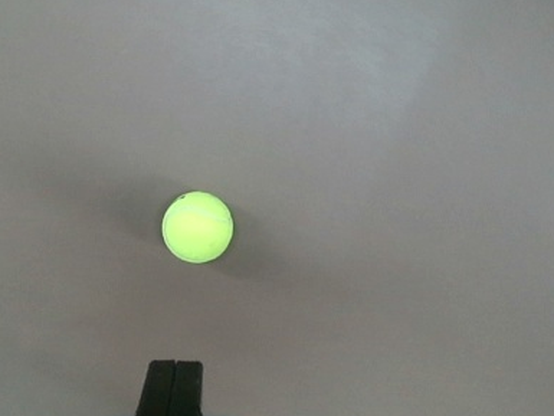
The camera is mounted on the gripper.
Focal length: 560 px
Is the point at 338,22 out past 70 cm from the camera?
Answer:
nope
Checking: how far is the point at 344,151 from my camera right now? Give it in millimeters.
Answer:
523 mm
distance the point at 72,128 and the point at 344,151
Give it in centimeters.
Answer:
25.2 cm
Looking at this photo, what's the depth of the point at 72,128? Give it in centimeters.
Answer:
49.4 cm
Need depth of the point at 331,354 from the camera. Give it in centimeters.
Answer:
56.0 cm
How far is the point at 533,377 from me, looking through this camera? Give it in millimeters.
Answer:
582 mm
